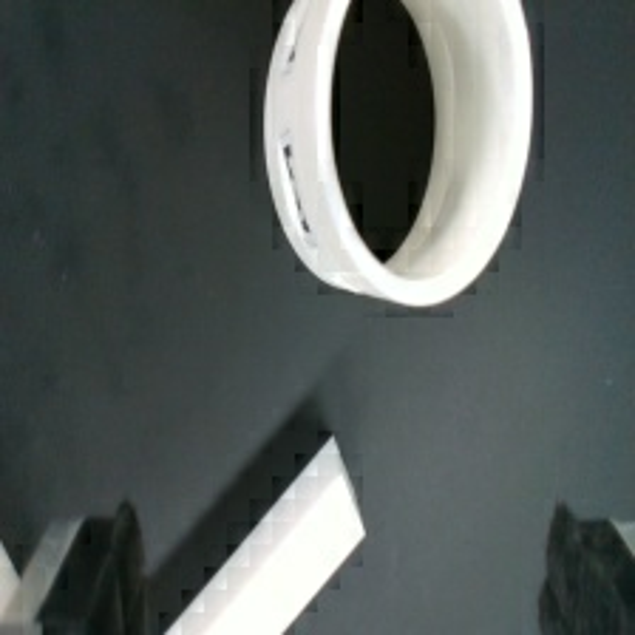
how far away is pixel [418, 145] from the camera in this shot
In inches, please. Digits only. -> 8.9
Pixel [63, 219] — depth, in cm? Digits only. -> 21.1
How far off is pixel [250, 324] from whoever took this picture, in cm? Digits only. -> 22.6
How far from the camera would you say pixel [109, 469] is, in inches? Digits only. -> 8.9
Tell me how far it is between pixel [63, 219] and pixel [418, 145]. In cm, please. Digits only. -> 17.2
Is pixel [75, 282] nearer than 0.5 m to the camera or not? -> yes
